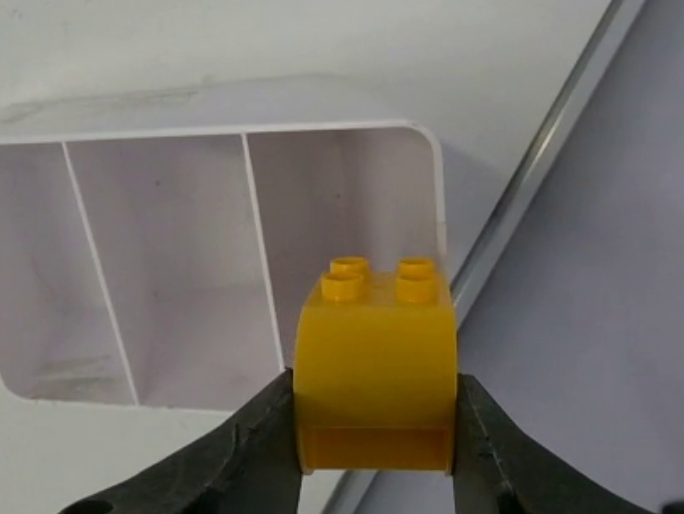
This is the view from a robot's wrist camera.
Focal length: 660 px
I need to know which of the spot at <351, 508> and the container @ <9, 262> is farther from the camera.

The more distant is the spot at <351, 508>.

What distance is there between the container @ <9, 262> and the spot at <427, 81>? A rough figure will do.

They're about 187 mm apart.

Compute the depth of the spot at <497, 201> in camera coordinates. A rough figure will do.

It's roughly 328 mm from the lens.

